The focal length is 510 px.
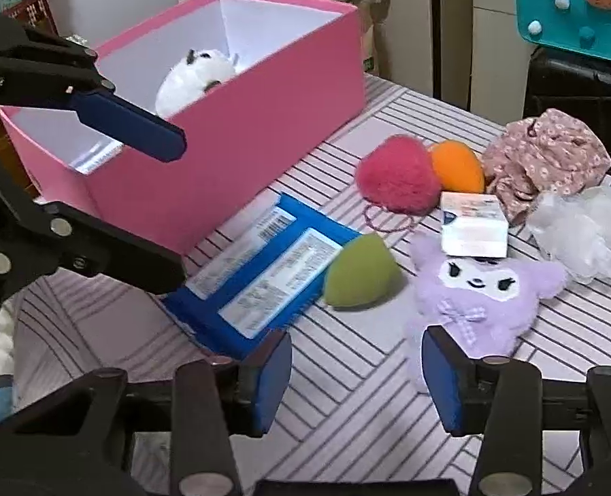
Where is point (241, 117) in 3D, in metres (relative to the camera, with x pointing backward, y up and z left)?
(-0.360, 0.095, 0.048)

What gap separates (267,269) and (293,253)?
0.021 m

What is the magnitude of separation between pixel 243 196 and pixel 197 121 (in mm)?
86

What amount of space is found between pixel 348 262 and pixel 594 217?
0.160m

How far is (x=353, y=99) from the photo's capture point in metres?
0.457

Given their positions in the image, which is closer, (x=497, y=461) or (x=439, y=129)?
(x=497, y=461)

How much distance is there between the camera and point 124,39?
0.455m

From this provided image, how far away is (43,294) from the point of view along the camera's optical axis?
0.369 meters

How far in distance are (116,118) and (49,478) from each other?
17.9 cm

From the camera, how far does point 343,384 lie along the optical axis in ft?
0.925

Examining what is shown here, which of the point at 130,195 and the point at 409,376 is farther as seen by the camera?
the point at 130,195

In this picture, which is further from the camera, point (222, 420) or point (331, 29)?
point (331, 29)

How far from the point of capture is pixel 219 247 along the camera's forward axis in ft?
1.238

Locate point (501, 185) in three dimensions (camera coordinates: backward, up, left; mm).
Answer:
(-347, 45, -142)

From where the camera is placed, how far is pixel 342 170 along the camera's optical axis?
418 mm

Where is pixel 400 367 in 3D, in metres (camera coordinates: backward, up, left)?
(-0.283, -0.069, -0.054)

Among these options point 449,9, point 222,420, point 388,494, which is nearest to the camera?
point 388,494

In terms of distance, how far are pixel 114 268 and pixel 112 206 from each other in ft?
0.540

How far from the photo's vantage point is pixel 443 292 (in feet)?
0.910

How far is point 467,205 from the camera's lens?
0.321m

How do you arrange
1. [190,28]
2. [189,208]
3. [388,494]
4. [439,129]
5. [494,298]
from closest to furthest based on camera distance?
[388,494] → [494,298] → [189,208] → [439,129] → [190,28]

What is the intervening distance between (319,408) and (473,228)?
137mm

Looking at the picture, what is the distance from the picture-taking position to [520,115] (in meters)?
1.118
